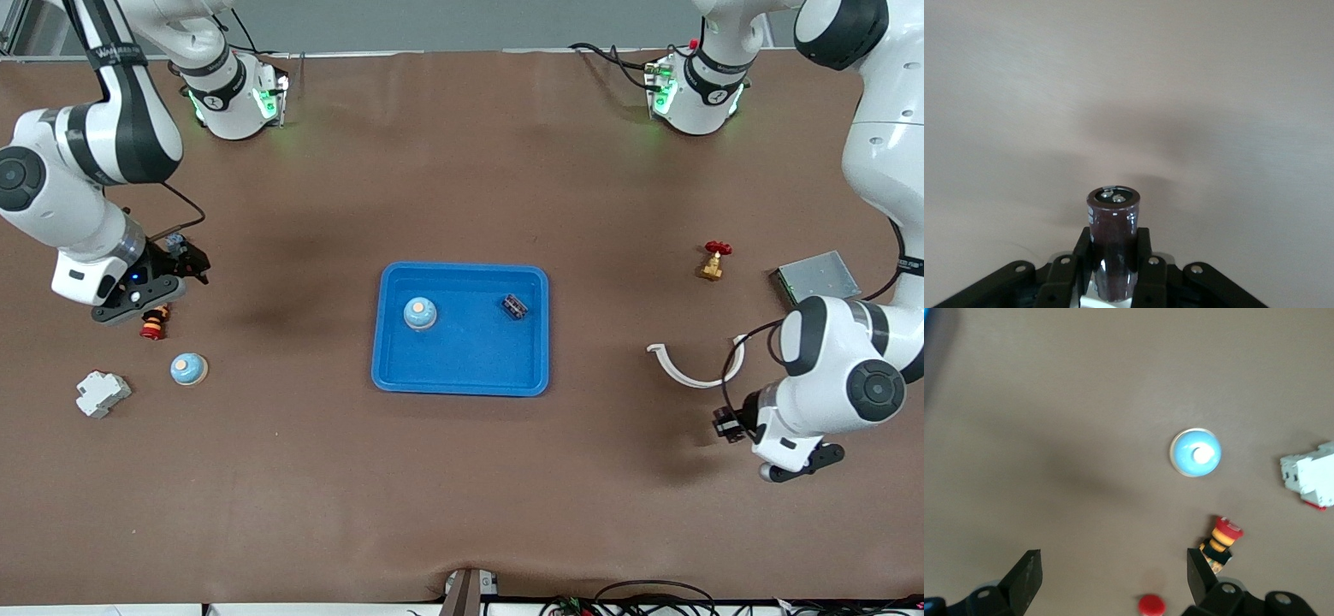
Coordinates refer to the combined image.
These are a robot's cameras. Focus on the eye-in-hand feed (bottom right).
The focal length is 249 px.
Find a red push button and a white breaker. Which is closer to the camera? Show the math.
Red push button: pixel (1151, 604), depth ~ 34.2 cm
White breaker: pixel (1310, 476), depth ~ 29.9 cm
Compare the depths: 29.9 < 34.2
Closer: white breaker
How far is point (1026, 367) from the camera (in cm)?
31.9
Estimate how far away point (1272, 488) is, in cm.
33.6
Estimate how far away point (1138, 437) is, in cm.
32.9
